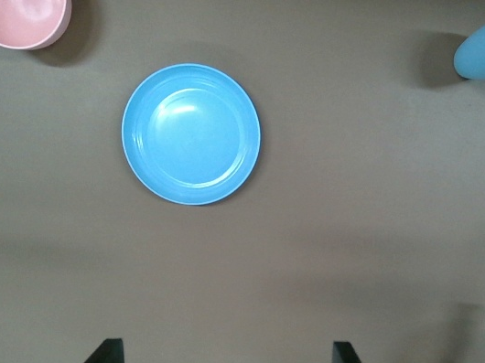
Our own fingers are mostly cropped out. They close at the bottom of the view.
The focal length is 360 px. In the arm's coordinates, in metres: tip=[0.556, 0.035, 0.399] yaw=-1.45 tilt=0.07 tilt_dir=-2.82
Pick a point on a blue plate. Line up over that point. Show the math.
Blue plate: at (190, 121)
Spot straight below the gripper: (241, 211)
Gap right in the picture: about -0.071 m
Gap up in the picture: about 0.138 m
Picture right, in the arm's axes = (cos(yaw), sin(yaw)) = (cos(-1.45), sin(-1.45)) = (0.121, -0.993)
Picture up, in the arm's axes = (-sin(yaw), cos(yaw)) = (0.993, 0.121)
Move = gap right * picture right + gap up * picture up = -0.071 * (0.121, -0.993) + 0.138 * (0.993, 0.121) = (0.128, 0.087) m
Goal = tip + move = (0.556, 0.035) + (0.128, 0.087) = (0.684, 0.122) m
Length of the move = sqrt(0.128^2 + 0.087^2) = 0.155 m
Lined up before moving (within 0.02 m)? 0.155 >= 0.02, so no
